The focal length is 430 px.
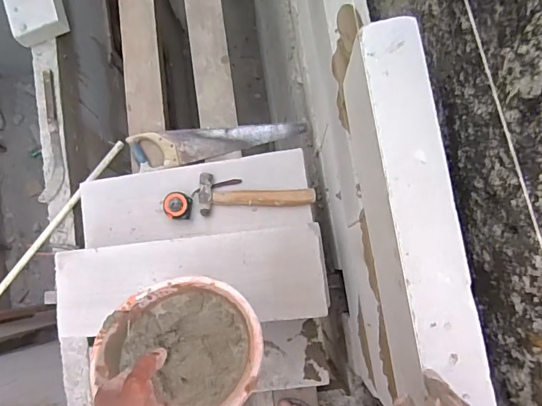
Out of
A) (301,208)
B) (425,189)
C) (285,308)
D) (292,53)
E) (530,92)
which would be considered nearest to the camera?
(530,92)

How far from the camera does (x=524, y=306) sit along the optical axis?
568 millimetres

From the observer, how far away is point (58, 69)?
5.058 feet

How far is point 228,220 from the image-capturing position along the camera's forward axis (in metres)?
1.105

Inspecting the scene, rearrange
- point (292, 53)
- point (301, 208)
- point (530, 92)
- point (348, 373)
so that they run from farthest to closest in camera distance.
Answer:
point (292, 53), point (348, 373), point (301, 208), point (530, 92)

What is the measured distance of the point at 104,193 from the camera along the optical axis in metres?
1.097

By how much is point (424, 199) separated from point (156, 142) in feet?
2.994

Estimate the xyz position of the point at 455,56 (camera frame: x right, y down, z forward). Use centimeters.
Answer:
(25.1, -20.0, 63.7)

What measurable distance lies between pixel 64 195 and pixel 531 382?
4.487 feet

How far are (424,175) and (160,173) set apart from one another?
0.724 metres

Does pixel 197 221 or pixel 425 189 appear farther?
pixel 197 221

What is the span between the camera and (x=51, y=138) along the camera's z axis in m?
1.465

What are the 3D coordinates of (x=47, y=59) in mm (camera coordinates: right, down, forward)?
(-812, -521, 1522)

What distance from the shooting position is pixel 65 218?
1.410m

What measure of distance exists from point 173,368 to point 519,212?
21.50 inches

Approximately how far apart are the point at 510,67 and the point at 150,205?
2.760 feet

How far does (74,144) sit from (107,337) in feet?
3.615

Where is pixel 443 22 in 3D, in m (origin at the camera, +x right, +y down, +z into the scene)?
(0.246, -0.260, 0.668)

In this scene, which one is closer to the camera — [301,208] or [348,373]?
[301,208]

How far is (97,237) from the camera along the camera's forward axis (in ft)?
3.586

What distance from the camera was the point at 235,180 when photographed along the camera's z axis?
1.110 metres

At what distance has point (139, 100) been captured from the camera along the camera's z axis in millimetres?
1336

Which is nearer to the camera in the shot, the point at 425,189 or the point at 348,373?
the point at 425,189
